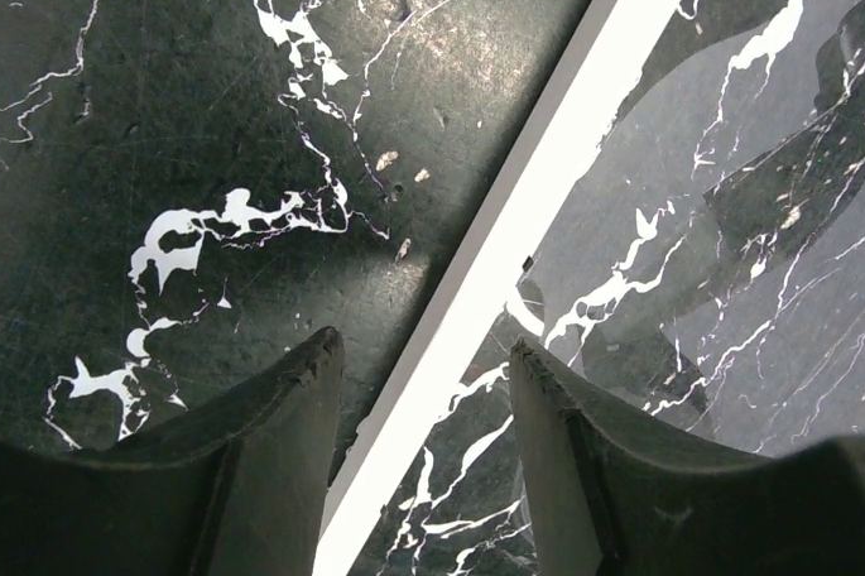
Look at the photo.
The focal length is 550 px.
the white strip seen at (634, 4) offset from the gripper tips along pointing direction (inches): 2.9
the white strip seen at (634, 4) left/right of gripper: right
